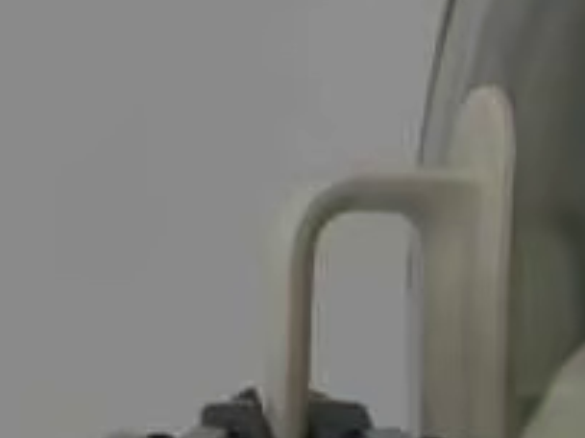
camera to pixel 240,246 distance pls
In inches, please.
19.9 in

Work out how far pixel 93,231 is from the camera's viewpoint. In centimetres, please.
49.3 cm

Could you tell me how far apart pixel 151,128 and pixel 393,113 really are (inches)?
5.1 in

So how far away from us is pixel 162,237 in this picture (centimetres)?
49.9 cm

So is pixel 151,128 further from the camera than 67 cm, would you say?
no

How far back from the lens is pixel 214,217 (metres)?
0.502 m

